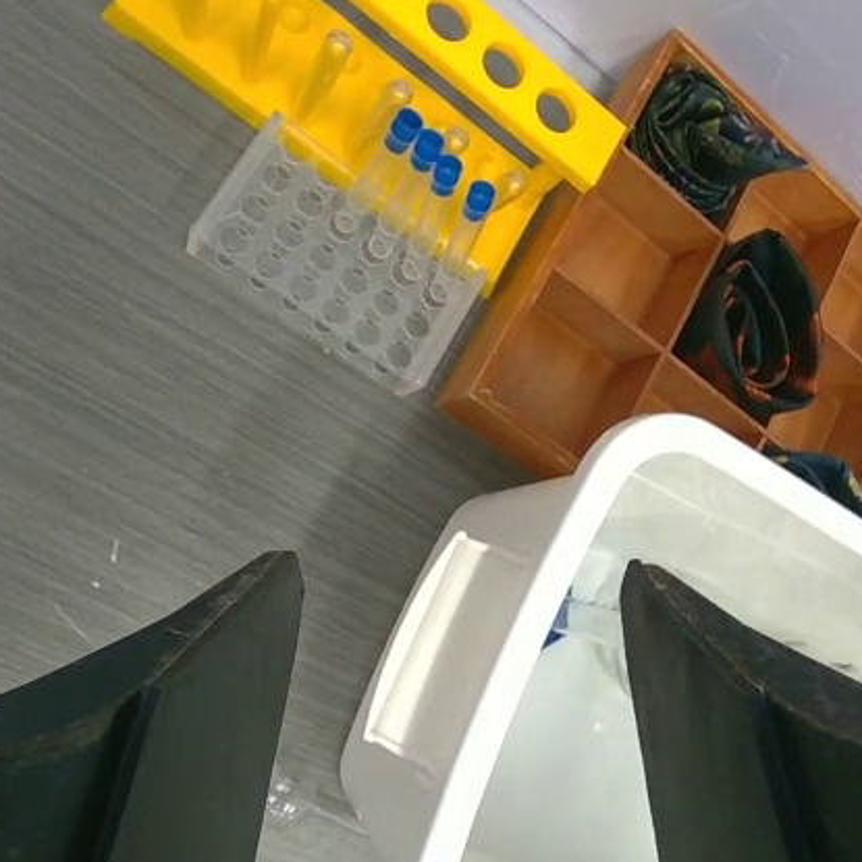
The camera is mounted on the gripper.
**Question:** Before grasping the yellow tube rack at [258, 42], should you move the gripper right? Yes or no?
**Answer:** No

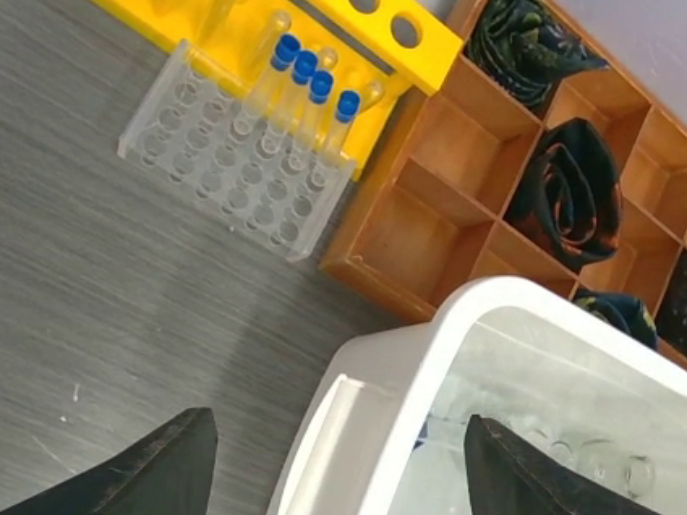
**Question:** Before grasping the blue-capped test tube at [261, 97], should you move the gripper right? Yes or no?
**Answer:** No

